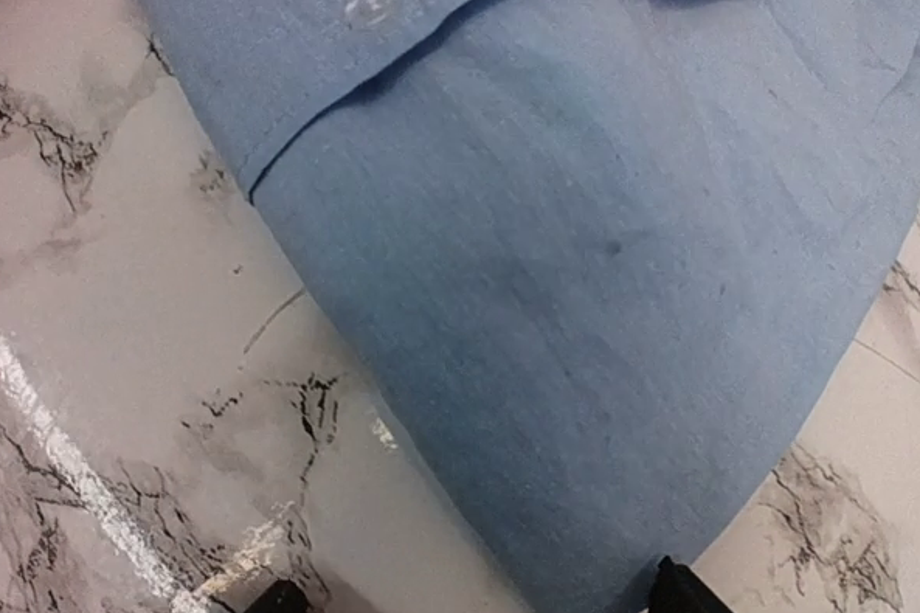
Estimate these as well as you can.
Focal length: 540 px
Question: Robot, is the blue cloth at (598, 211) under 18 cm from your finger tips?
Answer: yep

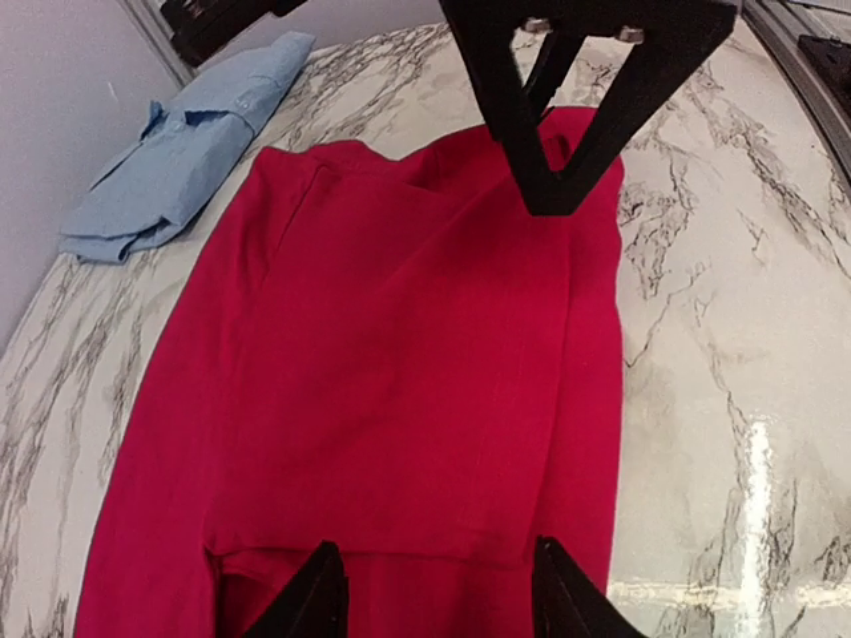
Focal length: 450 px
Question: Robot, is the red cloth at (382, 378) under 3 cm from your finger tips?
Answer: nope

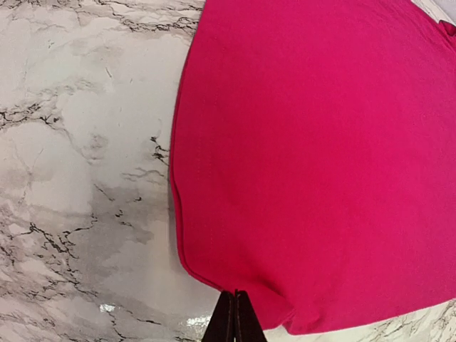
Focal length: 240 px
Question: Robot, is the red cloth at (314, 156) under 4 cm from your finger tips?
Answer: nope

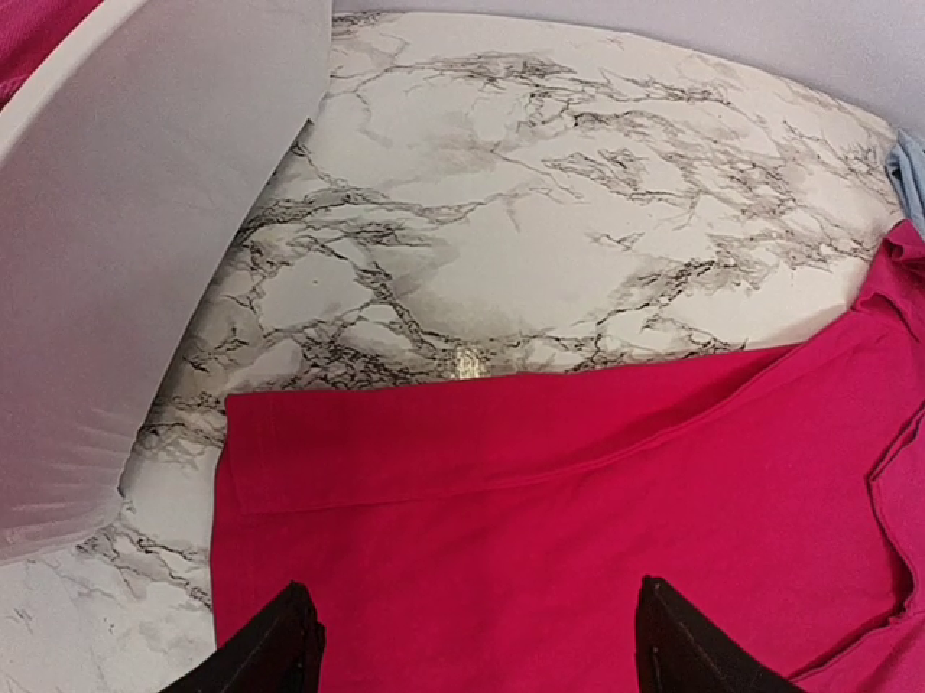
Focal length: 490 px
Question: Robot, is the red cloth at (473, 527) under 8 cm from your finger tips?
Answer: nope

